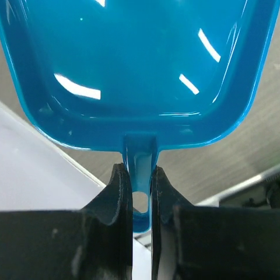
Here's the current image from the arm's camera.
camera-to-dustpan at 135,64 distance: 12.4 centimeters
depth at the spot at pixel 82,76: 12.6 centimeters
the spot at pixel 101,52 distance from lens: 12.1 centimeters
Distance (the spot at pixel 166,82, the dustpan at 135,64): 1.9 centimeters
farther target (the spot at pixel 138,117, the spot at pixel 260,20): the spot at pixel 138,117
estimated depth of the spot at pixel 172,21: 11.4 centimeters
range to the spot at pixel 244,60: 11.7 centimeters
